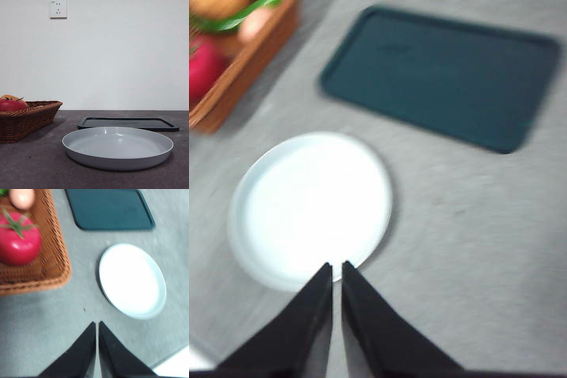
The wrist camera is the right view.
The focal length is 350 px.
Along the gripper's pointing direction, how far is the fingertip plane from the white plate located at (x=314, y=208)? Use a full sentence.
In the gripper's forward direction, the gap from the tips to the white plate located at (x=314, y=208) measures 0.266 m.
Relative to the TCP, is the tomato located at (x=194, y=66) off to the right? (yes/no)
No.
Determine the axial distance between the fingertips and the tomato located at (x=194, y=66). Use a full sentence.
In the pointing direction, the distance still to close between the jaws and the tomato located at (x=194, y=66) is 0.402 m.
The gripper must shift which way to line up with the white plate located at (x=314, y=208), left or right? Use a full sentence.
To line up with the white plate located at (x=314, y=208), the gripper must shift left.
